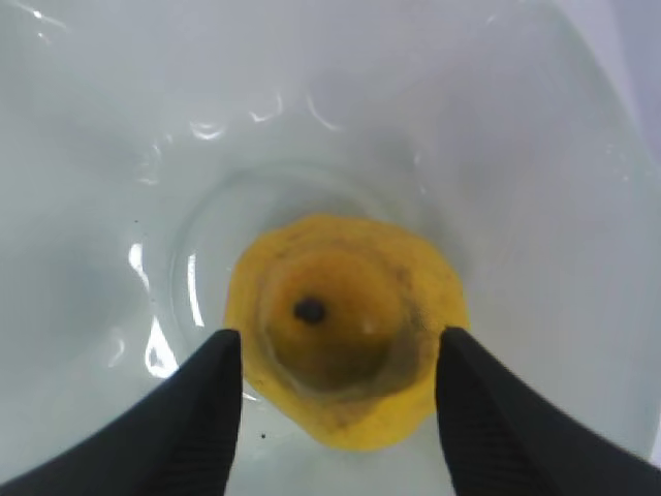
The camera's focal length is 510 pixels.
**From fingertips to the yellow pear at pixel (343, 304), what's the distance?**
approximately 1.4cm

